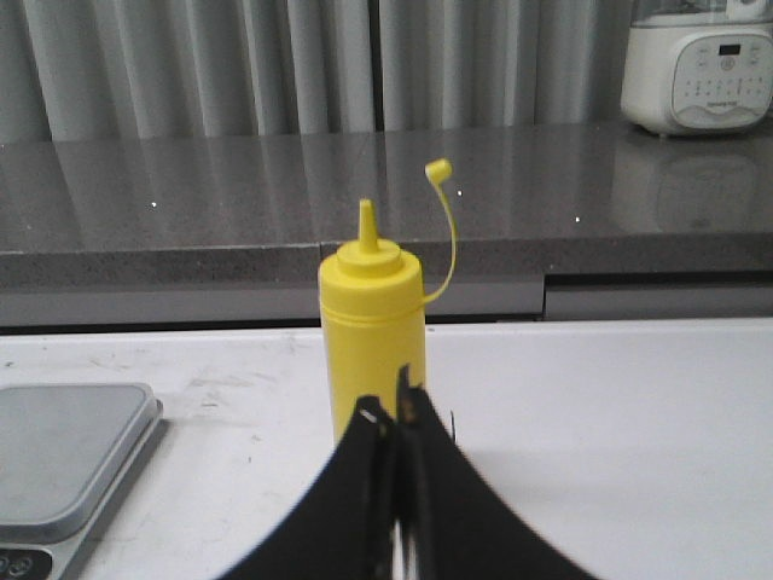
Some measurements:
[INFO] the scale at x=74, y=440 sideways distance from gripper: Left 9 inches.
[INFO] the scale at x=74, y=440 approach depth from fingertips: 10 inches.
[INFO] the bottle distance from lens: 13 inches.
[INFO] the bottle horizontal side vs hand: Left.
